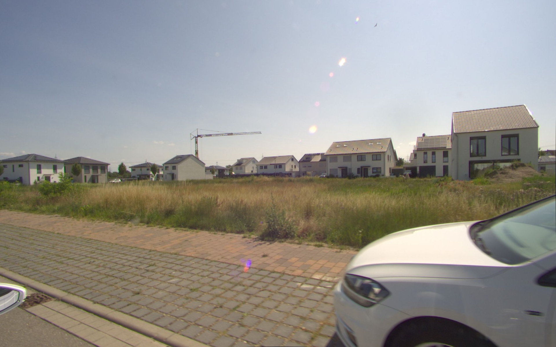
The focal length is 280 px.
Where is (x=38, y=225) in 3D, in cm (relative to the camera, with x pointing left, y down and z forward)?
(733, 138, 870)

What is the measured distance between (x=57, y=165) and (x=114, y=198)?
85.7 metres

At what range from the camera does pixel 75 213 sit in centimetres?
1053

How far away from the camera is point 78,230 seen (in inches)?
309

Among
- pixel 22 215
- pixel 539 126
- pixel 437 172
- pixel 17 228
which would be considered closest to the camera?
pixel 17 228

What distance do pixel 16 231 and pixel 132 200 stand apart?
301cm

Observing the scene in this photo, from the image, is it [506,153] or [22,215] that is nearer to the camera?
[22,215]

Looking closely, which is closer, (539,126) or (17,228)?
(17,228)

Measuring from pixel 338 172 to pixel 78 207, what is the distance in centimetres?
6206

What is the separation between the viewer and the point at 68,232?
772 cm

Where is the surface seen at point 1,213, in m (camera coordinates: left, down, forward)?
(11.46, 1.38, 11.77)

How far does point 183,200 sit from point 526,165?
31.3m

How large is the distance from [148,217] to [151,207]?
3.61 feet

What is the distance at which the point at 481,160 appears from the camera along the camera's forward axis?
34.5m

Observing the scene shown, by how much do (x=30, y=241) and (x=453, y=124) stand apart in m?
46.2

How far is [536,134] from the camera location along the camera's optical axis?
31930 millimetres

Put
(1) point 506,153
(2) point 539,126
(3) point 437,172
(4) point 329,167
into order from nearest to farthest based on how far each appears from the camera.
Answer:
(2) point 539,126
(1) point 506,153
(3) point 437,172
(4) point 329,167

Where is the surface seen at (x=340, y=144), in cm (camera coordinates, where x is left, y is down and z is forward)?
(-1612, -850, 7339)

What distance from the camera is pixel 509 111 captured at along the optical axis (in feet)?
121

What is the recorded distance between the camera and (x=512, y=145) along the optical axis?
35.7 m

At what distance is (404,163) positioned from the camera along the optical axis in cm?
6875

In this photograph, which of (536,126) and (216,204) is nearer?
(216,204)

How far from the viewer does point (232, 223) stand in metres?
7.28
